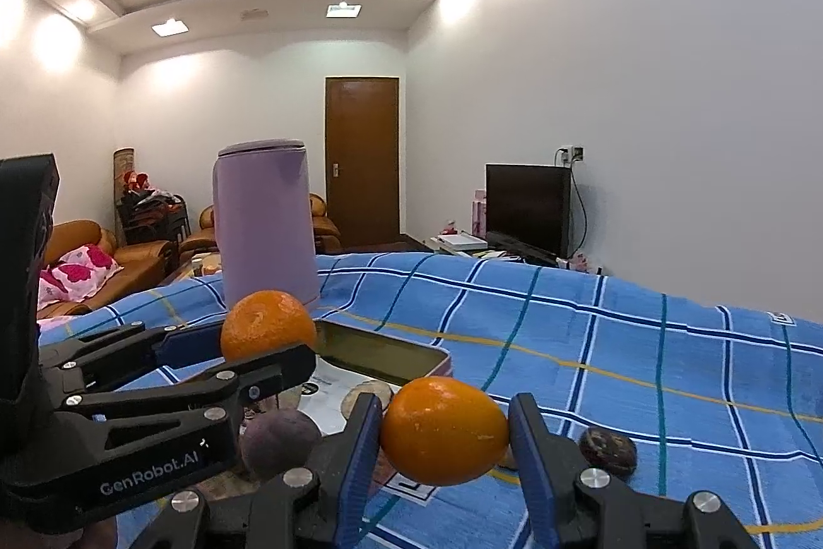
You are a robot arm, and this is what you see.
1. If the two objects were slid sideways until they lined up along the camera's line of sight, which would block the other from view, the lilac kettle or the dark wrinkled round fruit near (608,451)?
The dark wrinkled round fruit
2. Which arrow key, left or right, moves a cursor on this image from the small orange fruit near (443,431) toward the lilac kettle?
Left
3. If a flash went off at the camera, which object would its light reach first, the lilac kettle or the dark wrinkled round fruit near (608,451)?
The dark wrinkled round fruit
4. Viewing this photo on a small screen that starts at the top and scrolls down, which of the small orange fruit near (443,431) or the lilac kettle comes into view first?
The lilac kettle
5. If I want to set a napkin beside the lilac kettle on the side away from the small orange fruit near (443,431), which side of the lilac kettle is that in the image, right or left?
Left
